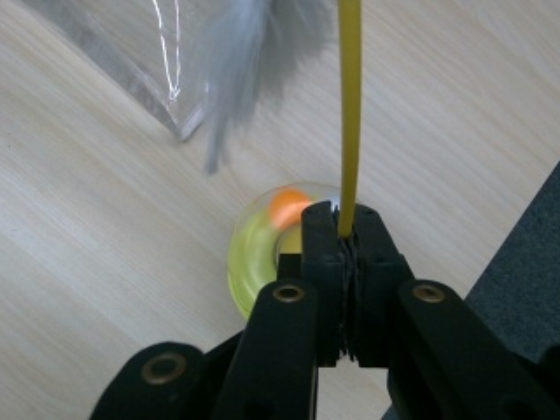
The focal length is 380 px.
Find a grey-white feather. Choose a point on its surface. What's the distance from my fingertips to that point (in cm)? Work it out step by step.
Where the fingertips would meet: at (333, 232), depth ~ 11.2 cm
Grey-white feather: at (261, 35), depth ~ 29.2 cm
Forward = object depth - fingertip depth = 29.2 - 11.2 = 18.0 cm
Right of the fingertips ~ -4.1 cm
Down from the fingertips ~ -14.1 cm
Straight-line distance = sqrt(forward**2 + right**2 + down**2) = sqrt(18.0**2 + (-4.1)**2 + (-14.1)**2) = 23.2 cm
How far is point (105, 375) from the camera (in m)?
0.262
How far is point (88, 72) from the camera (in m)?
0.283
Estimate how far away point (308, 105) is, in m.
0.298
